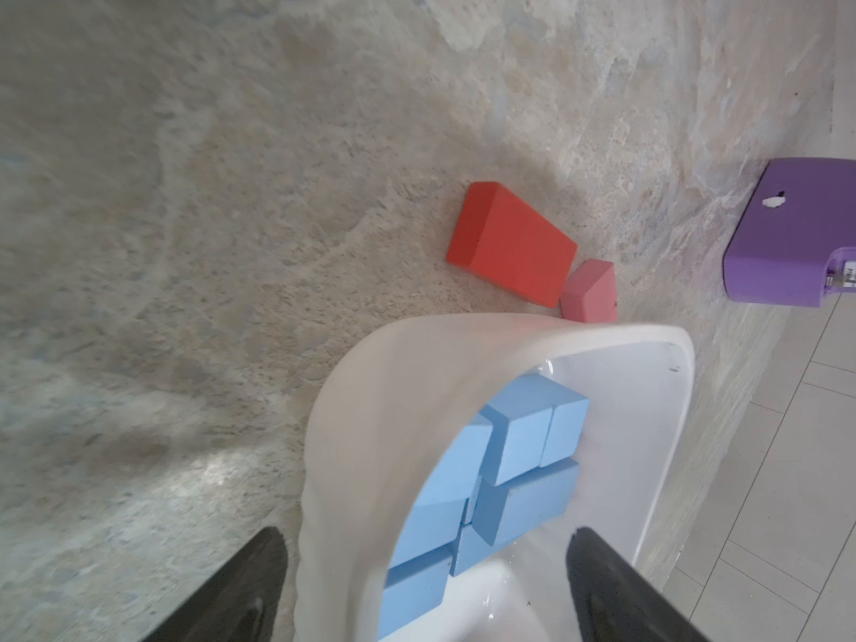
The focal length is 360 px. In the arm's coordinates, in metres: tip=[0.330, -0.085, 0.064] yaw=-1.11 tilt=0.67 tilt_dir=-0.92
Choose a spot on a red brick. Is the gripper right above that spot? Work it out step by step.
Red brick: at (511, 249)
Where the gripper would land: (346, 446)
Gap right in the picture ≈ 0.064 m
Gap up in the picture ≈ 0.063 m
Picture right, in the arm's axes = (cos(yaw), sin(yaw)) = (cos(-1.11), sin(-1.11)) = (0.445, -0.896)
Picture up, in the arm's axes = (-sin(yaw), cos(yaw)) = (0.896, 0.445)
Move = gap right * picture right + gap up * picture up = 0.064 * (0.445, -0.896) + 0.063 * (0.896, 0.445) = (0.085, -0.029) m
Target = tip + move = (0.330, -0.085) + (0.085, -0.029) = (0.415, -0.114) m
Distance to move = sqrt(0.085^2 + (-0.029)^2) = 0.090 m
Lined up (within 0.02 m)? 0.090 >= 0.02, so no
